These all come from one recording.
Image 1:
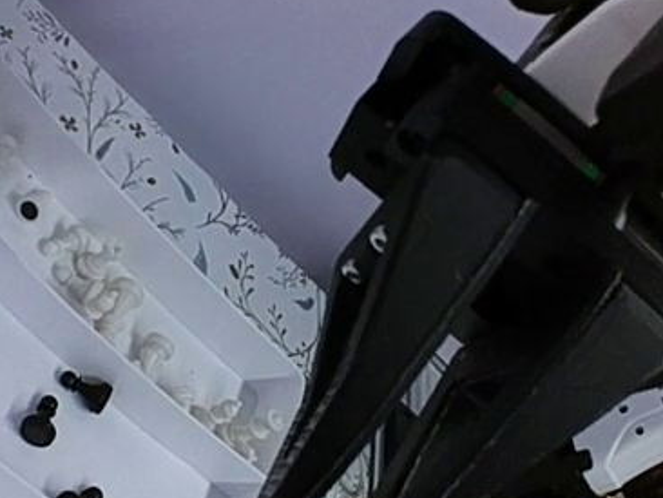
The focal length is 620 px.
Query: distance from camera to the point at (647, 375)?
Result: 10.8 cm
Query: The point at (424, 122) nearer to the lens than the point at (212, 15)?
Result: yes
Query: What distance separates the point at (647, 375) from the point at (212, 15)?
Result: 39.7 cm
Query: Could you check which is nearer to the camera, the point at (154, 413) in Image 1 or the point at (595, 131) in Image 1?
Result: the point at (595, 131) in Image 1
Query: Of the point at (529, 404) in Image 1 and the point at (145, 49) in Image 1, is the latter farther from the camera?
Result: yes
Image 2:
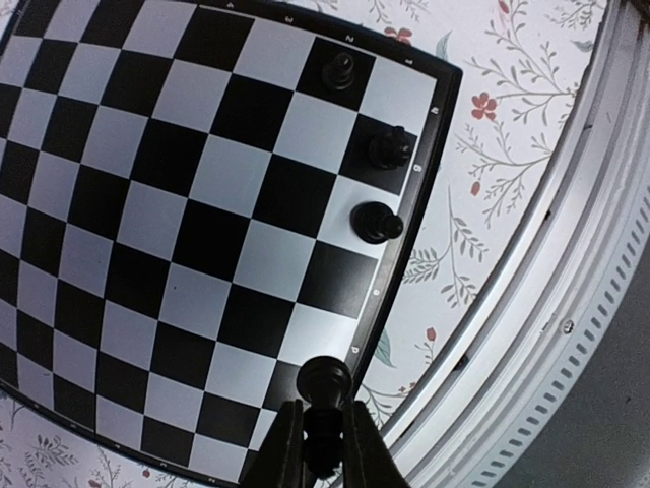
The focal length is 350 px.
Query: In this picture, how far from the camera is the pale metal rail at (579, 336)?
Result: 20.0 cm
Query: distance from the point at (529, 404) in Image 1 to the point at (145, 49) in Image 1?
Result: 40.9 cm
